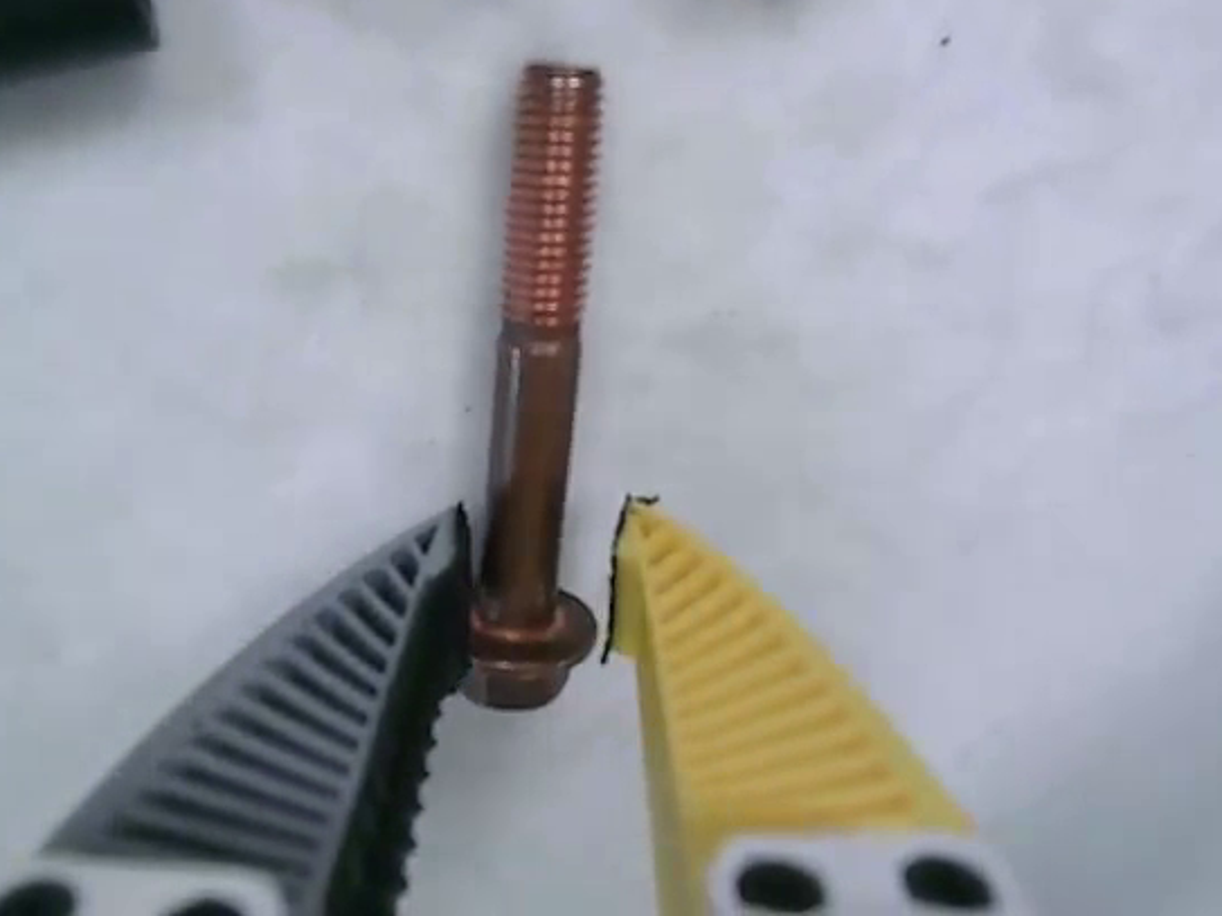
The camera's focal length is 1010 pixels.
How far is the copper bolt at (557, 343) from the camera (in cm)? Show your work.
Actual size ≈ 7.9 cm
Edges: (524, 711), (582, 67)
Size in the image = √((582 − 524)² + (711 − 67)²) = 647 px
Distance = focal length × actual size ÷ size in the image = 1010 × 7.9 ÷ 647 = 12.3 cm
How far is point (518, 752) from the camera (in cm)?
15.5
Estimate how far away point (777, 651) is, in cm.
10.4
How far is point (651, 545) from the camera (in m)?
0.121
